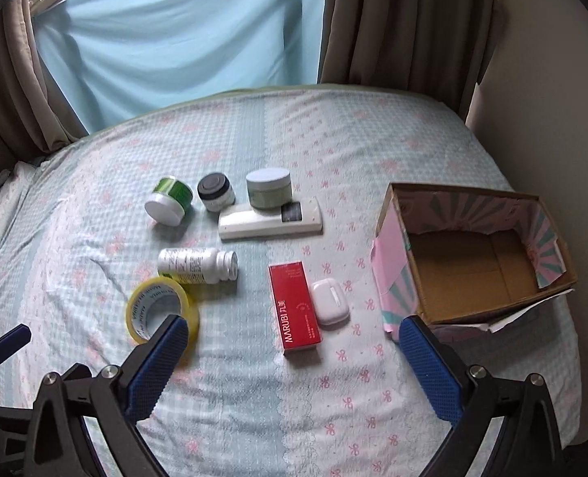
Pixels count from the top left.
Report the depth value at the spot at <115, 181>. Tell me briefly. From where the picture was taken, the spot at <115, 181> is about 45.9 centimetres away.
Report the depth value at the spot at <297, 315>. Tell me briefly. From where the picture was taken, the spot at <297, 315> is about 26.5 centimetres away.
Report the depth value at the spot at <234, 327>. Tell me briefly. From where the picture was taken, the spot at <234, 327> is about 29.1 centimetres away.
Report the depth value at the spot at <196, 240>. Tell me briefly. From where the picture was taken, the spot at <196, 240> is about 36.7 centimetres away.
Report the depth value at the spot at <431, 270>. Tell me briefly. From where the picture was taken, the spot at <431, 270> is about 31.6 centimetres away.
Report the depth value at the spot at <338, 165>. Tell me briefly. From where the picture was taken, the spot at <338, 165> is about 44.1 centimetres away.
